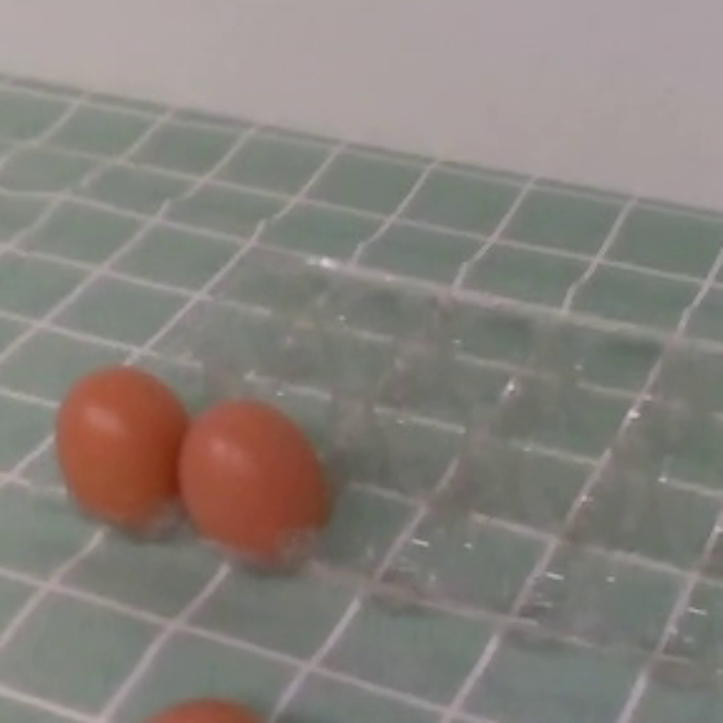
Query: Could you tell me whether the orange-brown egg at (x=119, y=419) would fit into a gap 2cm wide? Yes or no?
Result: No.
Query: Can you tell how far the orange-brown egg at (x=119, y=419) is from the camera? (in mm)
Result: 475
